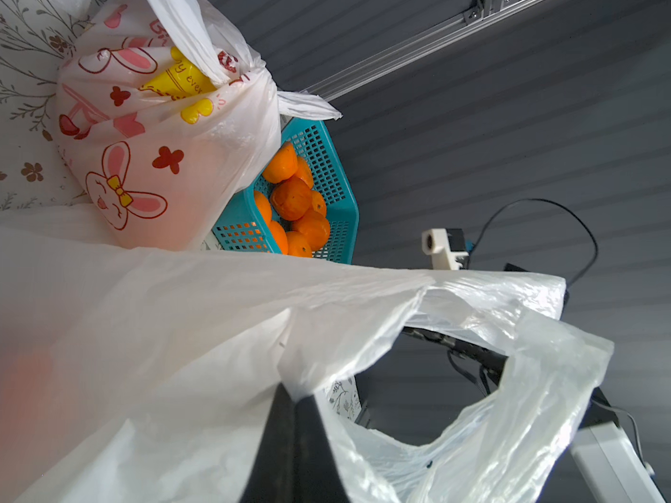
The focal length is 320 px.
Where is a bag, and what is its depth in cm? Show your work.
Location: (173, 103)
Opposite edges: (73, 173), (229, 22)
Span in the image = √((229 - 73)² + (173 - 22)²) = 217 px
True span ≈ 19.4 cm
Distance from the camera = focal length · true span / span in the image = 320 · 19.4 / 217 = 28.6 cm
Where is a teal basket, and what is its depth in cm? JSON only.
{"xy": [242, 232], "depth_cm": 39.1}
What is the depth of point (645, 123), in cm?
54.8
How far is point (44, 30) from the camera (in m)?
0.306
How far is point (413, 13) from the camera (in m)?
0.628
